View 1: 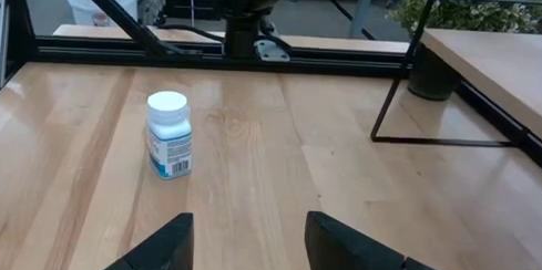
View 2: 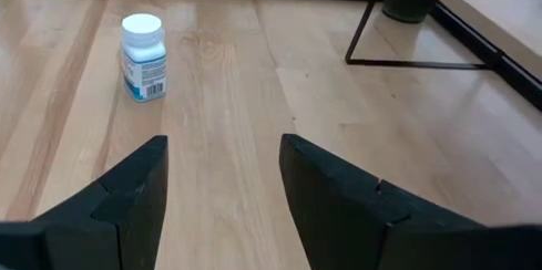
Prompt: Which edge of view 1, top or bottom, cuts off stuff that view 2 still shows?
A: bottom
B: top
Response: A

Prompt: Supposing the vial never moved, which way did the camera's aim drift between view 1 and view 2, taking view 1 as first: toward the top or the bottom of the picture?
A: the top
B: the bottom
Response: B

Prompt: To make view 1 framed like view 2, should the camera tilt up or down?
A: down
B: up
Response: A

